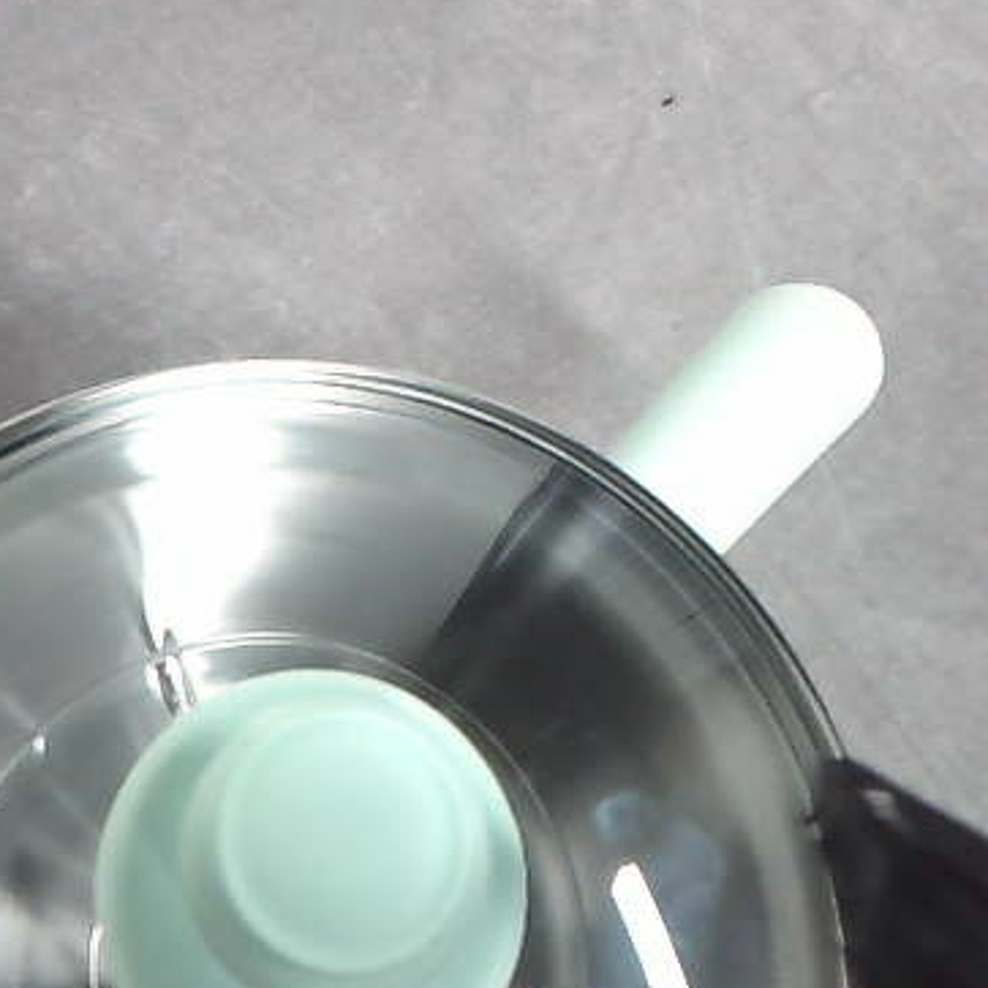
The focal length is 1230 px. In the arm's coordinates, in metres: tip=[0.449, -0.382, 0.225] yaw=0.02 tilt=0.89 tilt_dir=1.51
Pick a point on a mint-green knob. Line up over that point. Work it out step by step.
Mint-green knob: pixel (311, 888)
Where the gripper would land: (387, 804)
Offset right in the picture ~ -0.007 m
Offset up in the picture ~ -0.008 m
Picture right, in the arm's axes = (cos(yaw), sin(yaw)) = (cos(0.02), sin(0.02)) = (1.000, 0.020)
Picture up, in the arm's axes = (-sin(yaw), cos(yaw)) = (-0.020, 1.000)
Move = offset right * picture right + offset up * picture up = -0.007 * (1.000, 0.020) + (-0.008) * (-0.020, 1.000) = (-0.007, -0.008) m
Goal = tip + move = (0.449, -0.382) + (-0.007, -0.008) = (0.442, -0.390) m
Distance to move = sqrt((-0.007)**2 + (-0.008)**2) = 0.011 m
Lined up before moving (within 0.02 m)? 0.011 < 0.02, so yes
